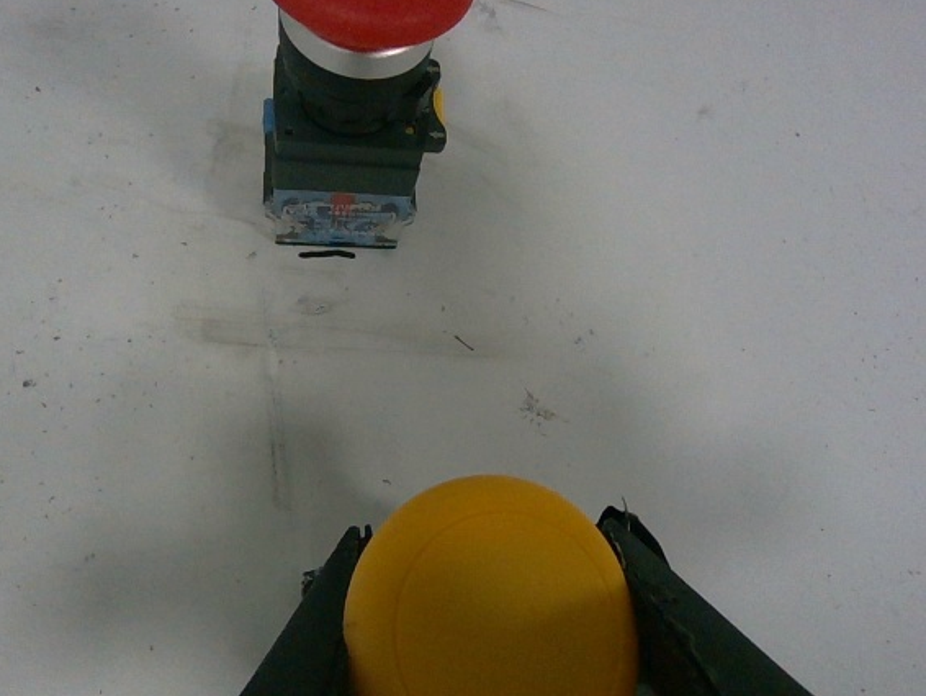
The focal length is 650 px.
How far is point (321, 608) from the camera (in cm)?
8.1
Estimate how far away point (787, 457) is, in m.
0.18
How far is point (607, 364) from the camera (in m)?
0.17
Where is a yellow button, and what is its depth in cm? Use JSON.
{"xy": [491, 626], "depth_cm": 7.3}
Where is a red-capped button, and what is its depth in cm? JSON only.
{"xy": [360, 20], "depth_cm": 10.4}
